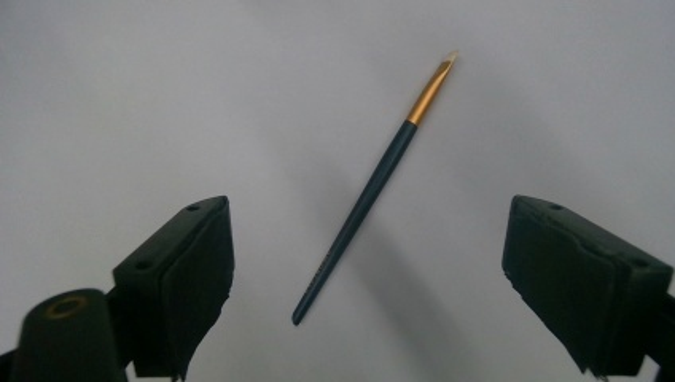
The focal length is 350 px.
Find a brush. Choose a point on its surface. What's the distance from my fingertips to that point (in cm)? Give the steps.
Where the fingertips would meet: pixel (364, 211), depth ~ 11.2 cm
Brush: pixel (370, 187), depth ~ 16.8 cm
Forward = object depth - fingertip depth = 16.8 - 11.2 = 5.6 cm
Right of the fingertips ~ 0.7 cm
Down from the fingertips ~ -0.8 cm
Straight-line distance = sqrt(forward**2 + right**2 + down**2) = sqrt(5.6**2 + 0.7**2 + (-0.8)**2) = 5.7 cm
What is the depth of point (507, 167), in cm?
16.7
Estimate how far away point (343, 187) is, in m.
0.172
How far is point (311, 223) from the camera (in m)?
0.171
